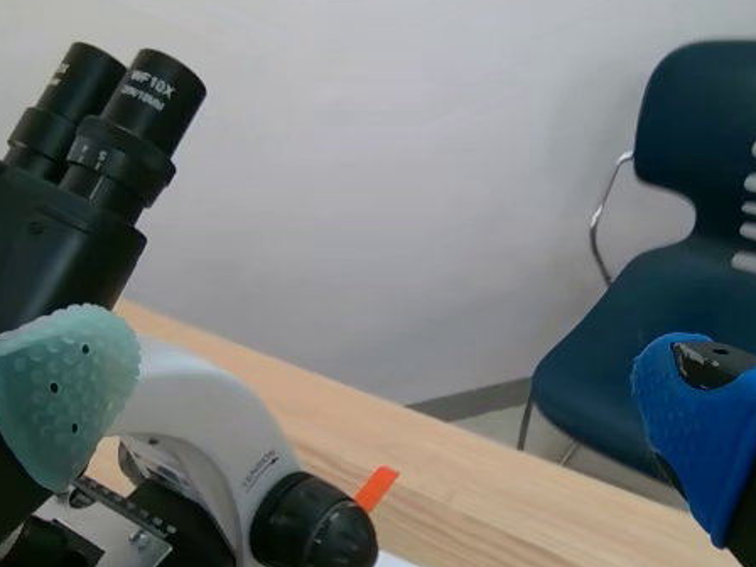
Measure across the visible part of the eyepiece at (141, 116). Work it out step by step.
Actual size ≈ 5.9 cm
Edges: (99, 202), (172, 57)
Apparent size = √((172 - 99)² + (202 - 57)²) = 162 px
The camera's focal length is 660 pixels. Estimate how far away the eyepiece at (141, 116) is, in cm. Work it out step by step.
Depth = focal length · actual size / apparent size = 660 · 5.9 / 162 = 24.0 cm
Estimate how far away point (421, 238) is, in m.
1.231
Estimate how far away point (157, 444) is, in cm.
31.3
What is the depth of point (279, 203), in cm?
113.7
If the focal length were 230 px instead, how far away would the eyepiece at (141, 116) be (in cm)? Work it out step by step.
Depth = focal length · actual size / apparent size = 230 · 5.9 / 162 = 8.4 cm
